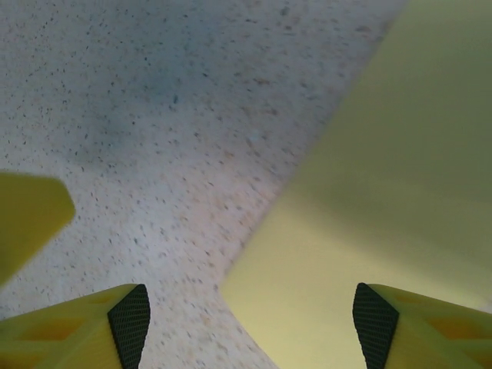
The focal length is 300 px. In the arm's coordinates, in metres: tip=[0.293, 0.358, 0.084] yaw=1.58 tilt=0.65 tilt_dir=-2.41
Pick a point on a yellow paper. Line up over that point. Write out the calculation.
Yellow paper: at (387, 205)
Spot straight below the gripper: (314, 253)
Error right in the picture ≈ 0.035 m
Error up in the picture ≈ 0.026 m
Picture right, in the arm's axes = (cos(yaw), sin(yaw)) = (cos(1.58), sin(1.58)) = (-0.009, 1.000)
Picture up, in the arm's axes = (-sin(yaw), cos(yaw)) = (-1.000, -0.009)
Move = error right * picture right + error up * picture up = 0.035 * (-0.009, 1.000) + 0.026 * (-1.000, -0.009) = (-0.026, 0.035) m
Goal = tip + move = (0.293, 0.358) + (-0.026, 0.035) = (0.267, 0.393) m
Length of the move = sqrt((-0.026)^2 + 0.035^2) = 0.044 m
Lined up already (within 0.02 m)? 0.044 >= 0.02, so no
